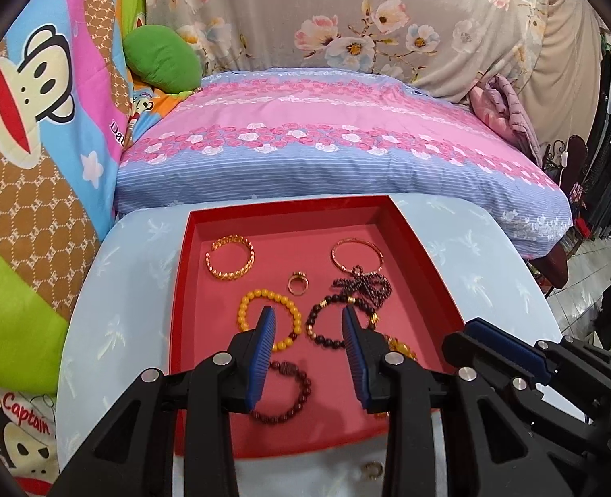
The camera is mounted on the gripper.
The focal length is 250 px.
From the camera's point of view, which is nearer: the red tray at column 179, row 308 or point column 191, row 146?

The red tray at column 179, row 308, it seems.

Looking at this photo, what's the depth of point column 130, row 111? A rough figure will do.

The camera is 41 centimetres from point column 130, row 111.

From the camera's point of view, which is nearer: point column 278, row 250 or point column 493, row 123?

I'd say point column 278, row 250.

Using depth, how far is the red tray at column 179, row 308 from point column 493, row 123? A rough figure will do.

Just about 123 centimetres.

For this photo, is point column 117, row 260 or point column 502, row 366 closer to the camera?

Point column 502, row 366 is closer.

Depth reading at point column 229, row 221? A rough figure will do.

Roughly 27 centimetres from the viewpoint.

Please give distance of point column 278, row 250 from point column 502, row 366. A rough figure will do.

It's about 25 centimetres.

